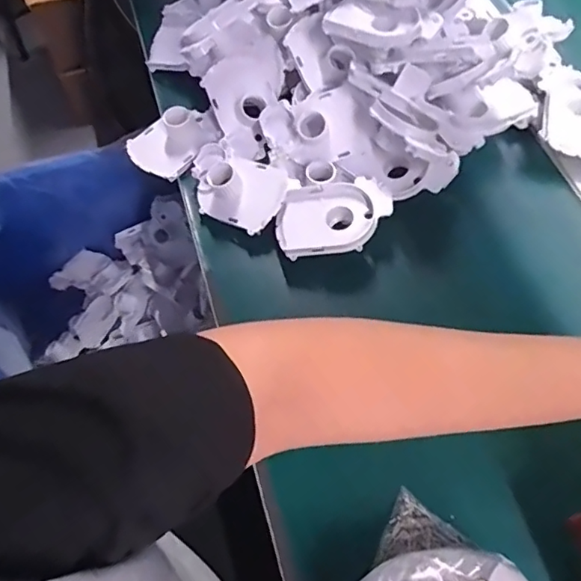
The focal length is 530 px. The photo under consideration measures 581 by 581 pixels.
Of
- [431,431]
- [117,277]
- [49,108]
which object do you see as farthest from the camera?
[49,108]

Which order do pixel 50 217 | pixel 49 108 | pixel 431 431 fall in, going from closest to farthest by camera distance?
pixel 431 431 < pixel 50 217 < pixel 49 108

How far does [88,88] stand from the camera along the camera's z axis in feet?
4.545

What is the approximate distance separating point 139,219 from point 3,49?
1279 millimetres

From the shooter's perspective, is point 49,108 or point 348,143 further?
point 49,108

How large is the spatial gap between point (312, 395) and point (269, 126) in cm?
29.1

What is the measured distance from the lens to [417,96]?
453 mm

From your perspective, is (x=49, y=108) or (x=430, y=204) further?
(x=49, y=108)

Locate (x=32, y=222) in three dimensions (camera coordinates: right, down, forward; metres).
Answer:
(-0.383, -0.101, 0.778)

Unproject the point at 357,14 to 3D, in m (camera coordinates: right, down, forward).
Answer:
(0.062, -0.253, 0.480)

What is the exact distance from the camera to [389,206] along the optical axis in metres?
0.455

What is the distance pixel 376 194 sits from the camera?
45.5 cm

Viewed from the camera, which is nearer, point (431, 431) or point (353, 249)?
point (431, 431)

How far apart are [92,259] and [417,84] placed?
2.036ft

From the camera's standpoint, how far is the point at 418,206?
471mm

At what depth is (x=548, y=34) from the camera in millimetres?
504

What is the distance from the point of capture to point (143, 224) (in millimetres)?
819

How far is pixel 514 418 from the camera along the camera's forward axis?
0.301 meters

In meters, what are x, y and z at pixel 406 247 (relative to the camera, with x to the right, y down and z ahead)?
(0.101, -0.038, 0.468)

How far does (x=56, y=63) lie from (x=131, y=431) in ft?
5.709

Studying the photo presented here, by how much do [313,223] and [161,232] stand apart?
38.8 centimetres

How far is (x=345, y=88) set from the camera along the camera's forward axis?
0.486 m

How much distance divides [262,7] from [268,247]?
246 millimetres
